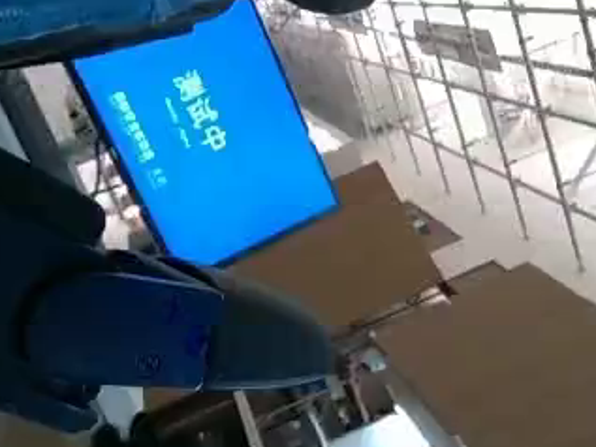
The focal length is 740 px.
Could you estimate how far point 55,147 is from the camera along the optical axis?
53.23 inches

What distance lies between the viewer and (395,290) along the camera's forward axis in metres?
4.01

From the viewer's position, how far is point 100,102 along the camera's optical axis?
4.252 feet

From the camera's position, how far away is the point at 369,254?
396.6cm

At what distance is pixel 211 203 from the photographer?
55.17 inches

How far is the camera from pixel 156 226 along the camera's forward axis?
1371 mm

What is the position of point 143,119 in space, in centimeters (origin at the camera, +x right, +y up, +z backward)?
(-28.3, 19.2, -132.9)

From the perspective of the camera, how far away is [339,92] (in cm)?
583.9

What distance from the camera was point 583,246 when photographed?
13.998 ft

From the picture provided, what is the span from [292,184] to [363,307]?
2.58m

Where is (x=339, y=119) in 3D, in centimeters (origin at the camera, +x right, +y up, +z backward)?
(32.2, 83.2, -584.2)

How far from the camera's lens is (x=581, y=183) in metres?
4.30

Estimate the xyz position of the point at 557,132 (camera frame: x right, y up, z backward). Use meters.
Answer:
(1.513, 0.542, -4.411)
